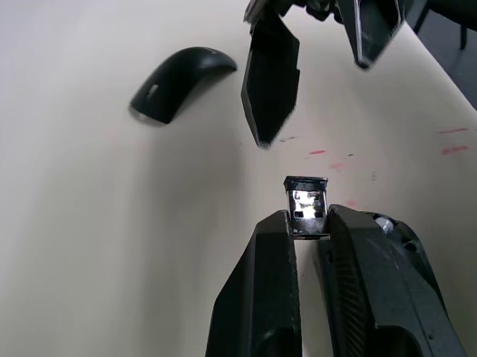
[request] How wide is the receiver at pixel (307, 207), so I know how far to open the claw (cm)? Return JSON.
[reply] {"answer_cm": 1.1}
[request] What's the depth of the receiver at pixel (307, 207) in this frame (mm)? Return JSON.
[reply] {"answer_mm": 104}
